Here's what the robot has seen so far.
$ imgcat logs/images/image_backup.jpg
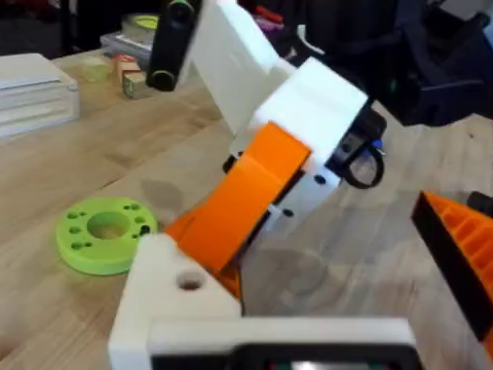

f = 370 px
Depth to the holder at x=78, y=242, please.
12.7 inches.
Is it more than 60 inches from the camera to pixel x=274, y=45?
No.
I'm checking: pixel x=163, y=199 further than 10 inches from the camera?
Yes.
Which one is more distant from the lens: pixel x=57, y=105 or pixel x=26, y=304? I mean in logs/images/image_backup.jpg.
Pixel x=57, y=105.
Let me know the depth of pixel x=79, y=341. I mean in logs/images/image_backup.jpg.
10.8 inches.
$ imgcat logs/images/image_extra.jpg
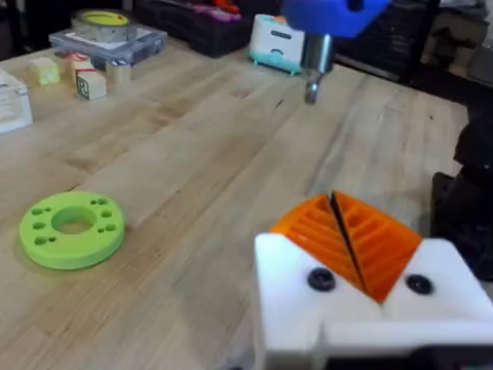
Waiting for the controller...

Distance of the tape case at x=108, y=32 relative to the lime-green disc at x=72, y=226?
17.2 inches.
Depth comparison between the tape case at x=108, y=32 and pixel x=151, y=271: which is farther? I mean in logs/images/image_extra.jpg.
The tape case at x=108, y=32.
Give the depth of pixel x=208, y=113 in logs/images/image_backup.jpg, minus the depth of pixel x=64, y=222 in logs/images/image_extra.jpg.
9.7 inches.
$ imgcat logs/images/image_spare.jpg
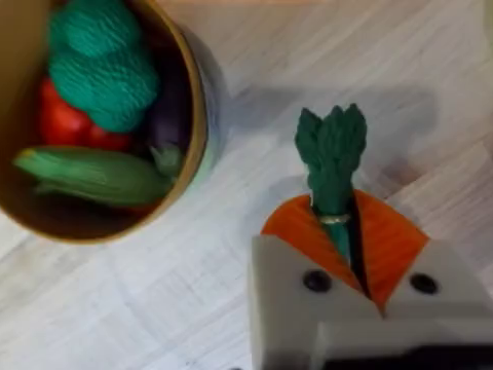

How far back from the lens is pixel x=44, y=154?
8.3 inches.
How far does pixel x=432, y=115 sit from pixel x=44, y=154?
9.7 inches.
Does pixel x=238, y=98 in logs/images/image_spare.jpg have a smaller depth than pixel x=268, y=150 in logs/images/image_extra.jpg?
Yes.
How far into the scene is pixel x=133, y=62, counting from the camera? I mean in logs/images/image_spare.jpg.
7.5 inches.
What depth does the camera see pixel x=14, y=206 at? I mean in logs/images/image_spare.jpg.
8.3 inches.
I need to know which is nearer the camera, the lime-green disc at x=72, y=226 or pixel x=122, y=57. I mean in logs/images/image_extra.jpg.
The lime-green disc at x=72, y=226.
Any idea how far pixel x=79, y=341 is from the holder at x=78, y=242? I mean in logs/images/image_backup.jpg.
3.3 inches.
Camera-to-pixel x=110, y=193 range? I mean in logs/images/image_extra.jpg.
16.0 inches.
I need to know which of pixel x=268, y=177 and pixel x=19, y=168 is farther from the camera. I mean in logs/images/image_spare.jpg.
Pixel x=268, y=177.
